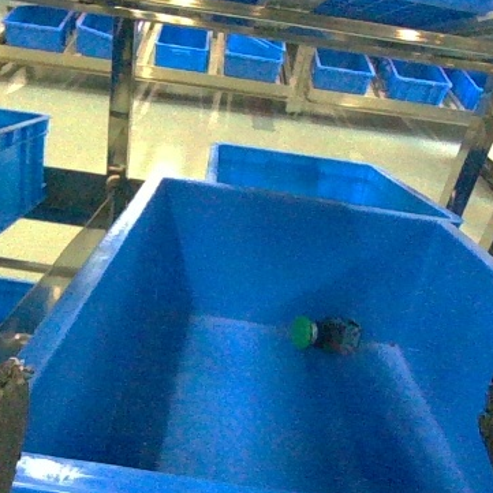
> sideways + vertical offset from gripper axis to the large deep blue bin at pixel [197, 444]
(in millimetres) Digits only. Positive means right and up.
[-20, -317]
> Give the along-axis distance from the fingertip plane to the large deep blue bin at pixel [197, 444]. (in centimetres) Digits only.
26.6
